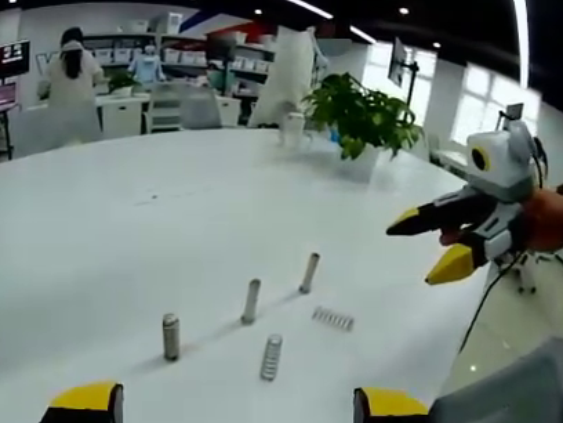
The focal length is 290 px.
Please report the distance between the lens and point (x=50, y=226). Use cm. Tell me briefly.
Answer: The camera is separated from point (x=50, y=226) by 40 cm.
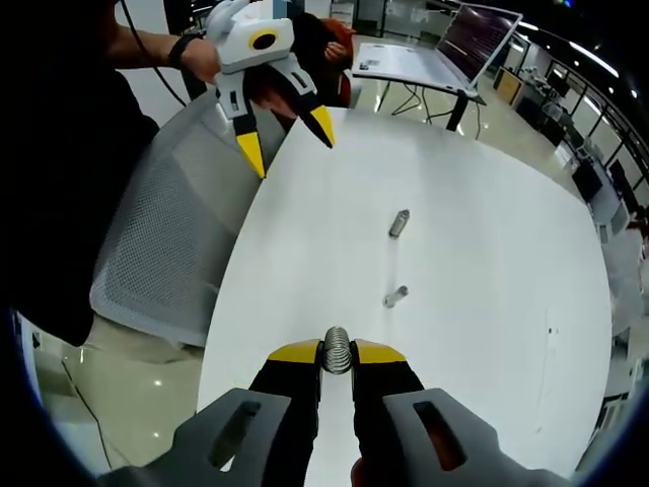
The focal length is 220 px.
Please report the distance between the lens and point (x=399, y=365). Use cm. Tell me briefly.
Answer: The camera is separated from point (x=399, y=365) by 8 cm.
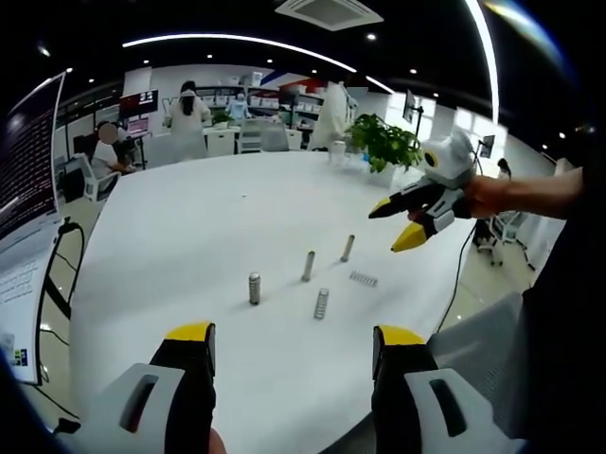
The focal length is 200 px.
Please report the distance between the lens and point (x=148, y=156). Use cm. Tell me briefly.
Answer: The camera is separated from point (x=148, y=156) by 87 cm.
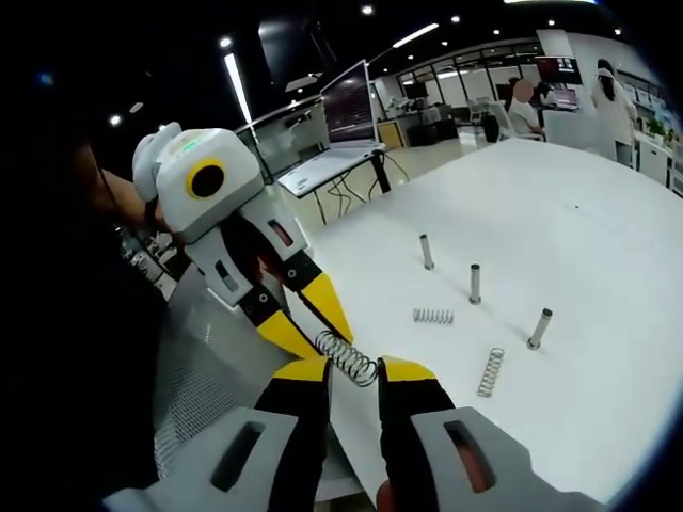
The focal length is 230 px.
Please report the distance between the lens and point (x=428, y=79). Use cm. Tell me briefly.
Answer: The camera is separated from point (x=428, y=79) by 409 cm.
